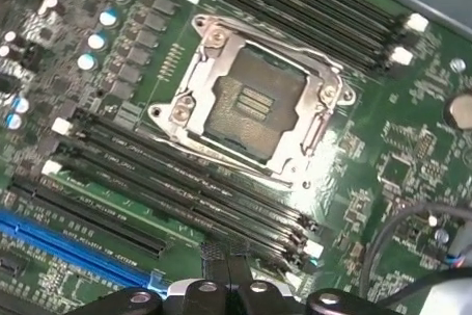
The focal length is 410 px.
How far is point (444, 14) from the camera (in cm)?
23.0
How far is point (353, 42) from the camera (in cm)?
22.9
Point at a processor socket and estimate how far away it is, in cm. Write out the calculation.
Location: (251, 107)
Edge pixels: (184, 75), (325, 129)
Apparent size = sqrt((325 - 184)**2 + (129 - 75)**2) = 151 px
Actual size ~ 8.4 cm
Depth = focal length * actual size / apparent size = 410 * 8.4 / 151 = 22.8 cm
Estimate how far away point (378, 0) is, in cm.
23.4
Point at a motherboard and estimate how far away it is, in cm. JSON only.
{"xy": [200, 84], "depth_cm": 22.1}
